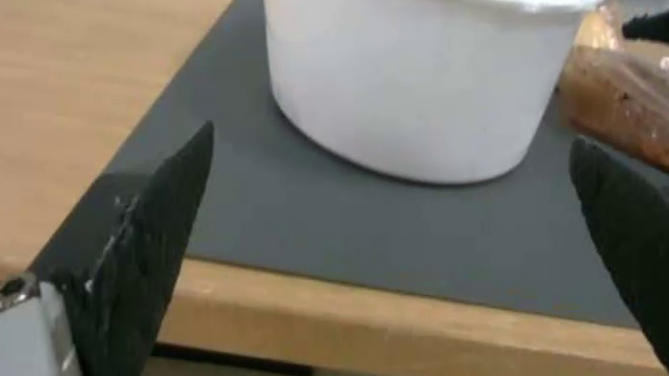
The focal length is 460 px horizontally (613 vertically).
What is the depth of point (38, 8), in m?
0.390
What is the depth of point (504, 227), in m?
0.260
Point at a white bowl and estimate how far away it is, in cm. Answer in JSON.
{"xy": [419, 37], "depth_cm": 22.7}
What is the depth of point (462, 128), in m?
0.257
